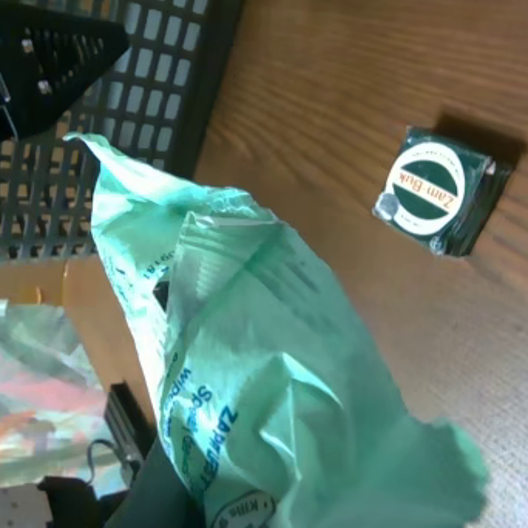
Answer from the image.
[request] Before I do anything, I need to know how wide the dark green packet is.
[reply] 6.4 cm.
